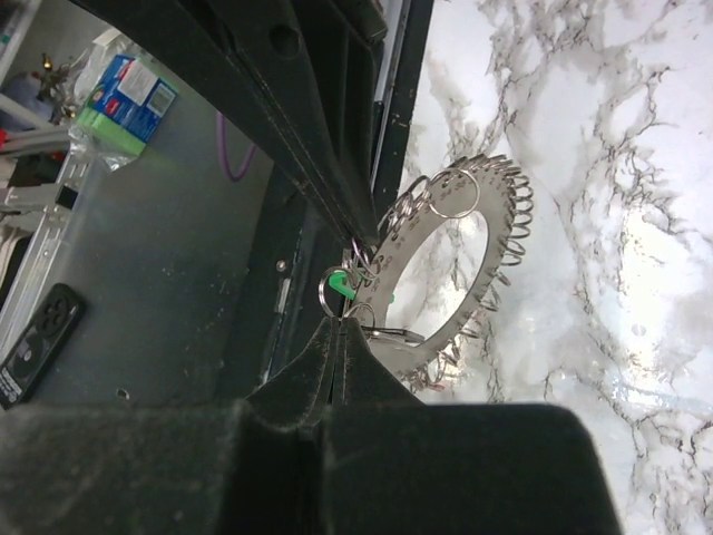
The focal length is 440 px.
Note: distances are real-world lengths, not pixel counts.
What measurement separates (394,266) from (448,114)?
0.30 metres

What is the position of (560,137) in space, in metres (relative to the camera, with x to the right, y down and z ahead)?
(0.174, -0.114, 0.376)

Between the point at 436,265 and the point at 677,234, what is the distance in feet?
0.59

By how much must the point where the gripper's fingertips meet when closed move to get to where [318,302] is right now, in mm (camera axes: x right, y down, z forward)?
(-34, 12, 279)

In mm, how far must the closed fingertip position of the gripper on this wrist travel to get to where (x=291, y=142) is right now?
64

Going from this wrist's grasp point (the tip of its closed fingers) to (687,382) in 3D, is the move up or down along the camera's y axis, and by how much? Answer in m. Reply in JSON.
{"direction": "down", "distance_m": 0.054}

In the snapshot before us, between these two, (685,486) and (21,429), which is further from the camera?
(685,486)

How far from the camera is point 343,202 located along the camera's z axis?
15.8 centimetres

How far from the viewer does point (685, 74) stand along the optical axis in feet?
1.14

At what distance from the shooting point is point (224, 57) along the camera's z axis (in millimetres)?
125

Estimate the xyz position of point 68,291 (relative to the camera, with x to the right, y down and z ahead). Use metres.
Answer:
(-0.401, 0.030, 0.597)

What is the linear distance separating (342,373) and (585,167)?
34.2 cm

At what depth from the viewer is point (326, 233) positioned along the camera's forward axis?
1.476 ft

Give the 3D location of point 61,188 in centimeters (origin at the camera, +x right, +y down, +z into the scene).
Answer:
(-46.0, -12.5, 66.9)

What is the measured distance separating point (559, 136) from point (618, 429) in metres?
0.24

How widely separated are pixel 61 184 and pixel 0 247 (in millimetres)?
285

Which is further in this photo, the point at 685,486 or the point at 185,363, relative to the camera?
the point at 185,363

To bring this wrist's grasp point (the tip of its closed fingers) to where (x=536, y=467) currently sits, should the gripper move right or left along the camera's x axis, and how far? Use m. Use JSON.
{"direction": "right", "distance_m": 0.019}

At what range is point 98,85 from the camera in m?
0.61

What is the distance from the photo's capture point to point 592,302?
0.32 meters

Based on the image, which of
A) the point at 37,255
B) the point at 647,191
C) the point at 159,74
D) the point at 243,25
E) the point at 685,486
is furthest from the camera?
the point at 37,255

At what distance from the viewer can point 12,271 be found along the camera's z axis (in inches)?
31.82

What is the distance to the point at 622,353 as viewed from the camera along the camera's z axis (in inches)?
11.98

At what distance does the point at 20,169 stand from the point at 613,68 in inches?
36.87

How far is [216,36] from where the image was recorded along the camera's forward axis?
0.12 metres

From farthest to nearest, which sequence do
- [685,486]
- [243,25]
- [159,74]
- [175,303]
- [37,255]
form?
1. [37,255]
2. [159,74]
3. [175,303]
4. [685,486]
5. [243,25]

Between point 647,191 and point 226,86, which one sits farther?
point 647,191
